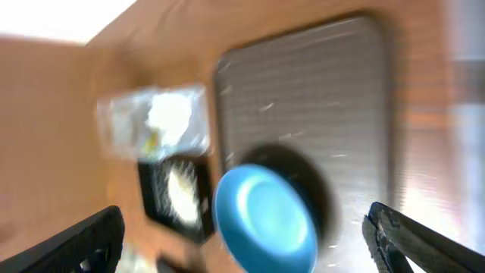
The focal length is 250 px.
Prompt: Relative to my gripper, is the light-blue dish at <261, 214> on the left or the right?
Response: Right

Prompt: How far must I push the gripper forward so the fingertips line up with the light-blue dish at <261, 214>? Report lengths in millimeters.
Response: 276 millimeters

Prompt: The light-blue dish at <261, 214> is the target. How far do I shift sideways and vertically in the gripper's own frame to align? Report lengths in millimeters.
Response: 37 millimeters right; 247 millimeters down

